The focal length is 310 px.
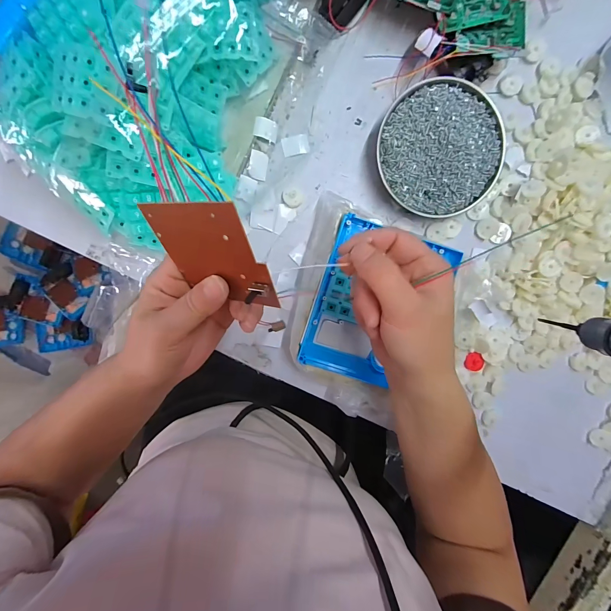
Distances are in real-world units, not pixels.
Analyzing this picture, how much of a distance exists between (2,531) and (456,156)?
478mm

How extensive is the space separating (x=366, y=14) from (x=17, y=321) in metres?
1.234

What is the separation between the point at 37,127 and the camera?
0.867 feet

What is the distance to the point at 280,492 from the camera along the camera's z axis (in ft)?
0.854

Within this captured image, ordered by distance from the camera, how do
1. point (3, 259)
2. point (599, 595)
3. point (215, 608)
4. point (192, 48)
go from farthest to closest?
point (3, 259) > point (599, 595) > point (192, 48) > point (215, 608)

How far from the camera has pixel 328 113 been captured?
35.0cm

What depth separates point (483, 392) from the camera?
388 millimetres

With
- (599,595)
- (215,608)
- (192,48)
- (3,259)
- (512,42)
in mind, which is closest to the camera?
(215,608)

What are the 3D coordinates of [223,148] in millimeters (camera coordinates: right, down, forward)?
(-88, -169, 338)

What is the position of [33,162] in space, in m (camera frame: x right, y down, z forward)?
(-0.236, -0.125, 0.274)

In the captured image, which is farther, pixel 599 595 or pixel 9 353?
pixel 9 353

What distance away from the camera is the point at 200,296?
0.667 feet

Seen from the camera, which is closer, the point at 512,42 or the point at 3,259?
the point at 512,42

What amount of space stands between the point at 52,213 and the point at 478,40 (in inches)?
18.96

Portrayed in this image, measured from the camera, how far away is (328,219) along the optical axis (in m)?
0.338

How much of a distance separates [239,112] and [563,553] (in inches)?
28.53

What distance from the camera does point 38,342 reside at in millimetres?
999

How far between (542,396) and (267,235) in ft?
1.296

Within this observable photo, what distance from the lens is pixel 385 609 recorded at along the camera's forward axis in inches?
8.35

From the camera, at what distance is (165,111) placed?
27.9 centimetres

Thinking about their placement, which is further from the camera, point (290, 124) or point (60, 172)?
point (290, 124)

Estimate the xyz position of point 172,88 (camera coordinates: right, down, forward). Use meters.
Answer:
(-0.116, -0.189, 0.275)

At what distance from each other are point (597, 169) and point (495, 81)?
148 millimetres
